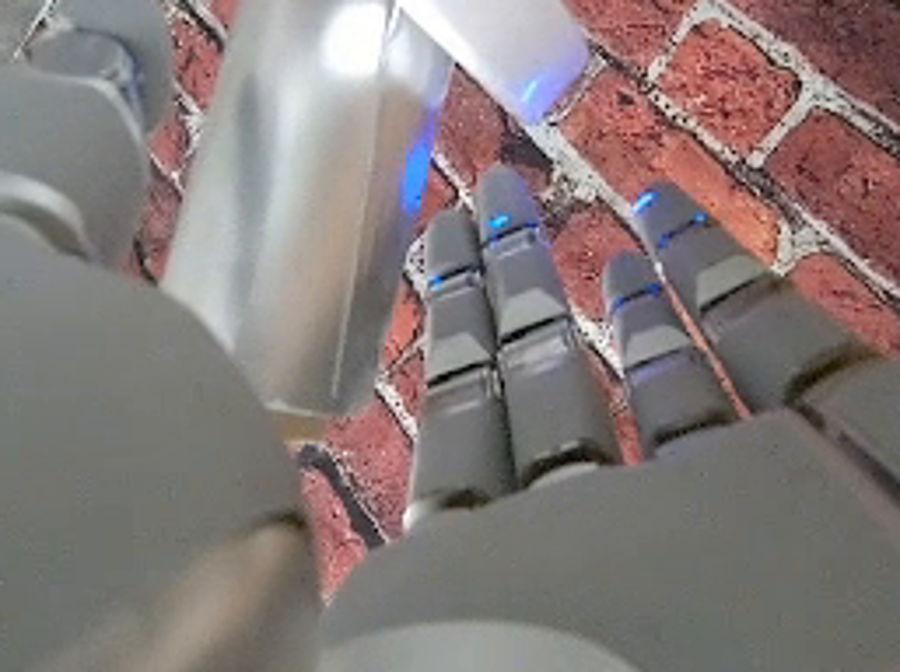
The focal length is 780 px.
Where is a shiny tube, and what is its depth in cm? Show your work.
Pixel: (302, 204)
Endpoints: (205, 130), (422, 187)
Apparent span = √((422 − 205)² + (187 − 130)²) = 224 px
Real span ≈ 4.0 cm
Distance = focal length × real span / apparent span = 780 × 4.0 / 224 = 13.9 cm
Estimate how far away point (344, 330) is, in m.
0.135
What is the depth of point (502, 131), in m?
0.606
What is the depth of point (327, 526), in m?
0.595
